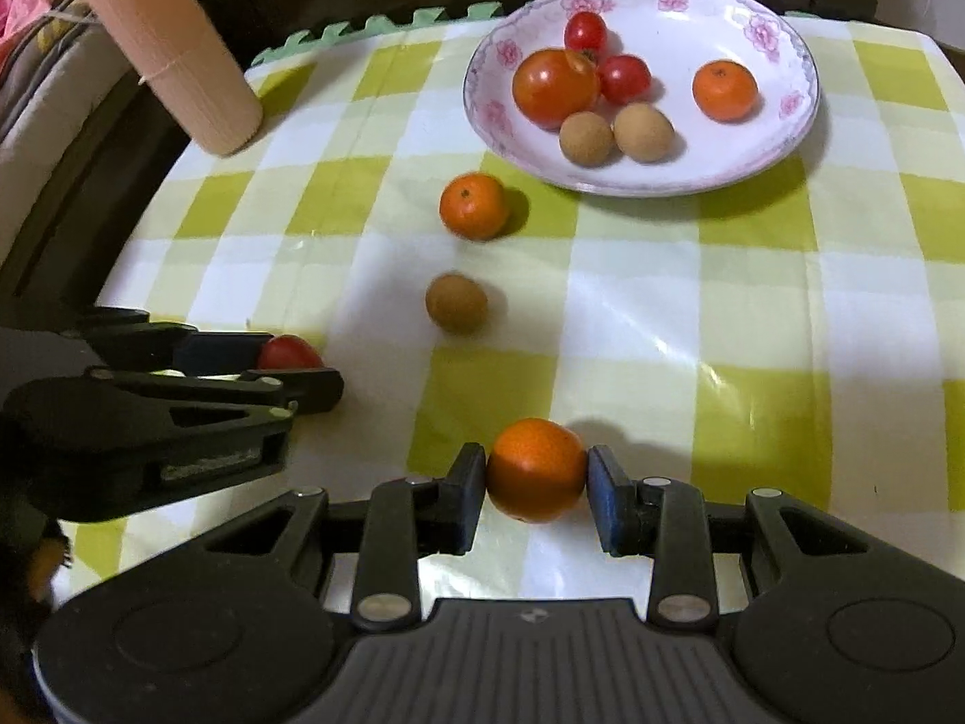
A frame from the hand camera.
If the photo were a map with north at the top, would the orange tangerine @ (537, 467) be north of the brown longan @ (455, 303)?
no
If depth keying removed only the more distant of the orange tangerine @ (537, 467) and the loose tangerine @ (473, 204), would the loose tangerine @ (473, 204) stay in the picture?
no
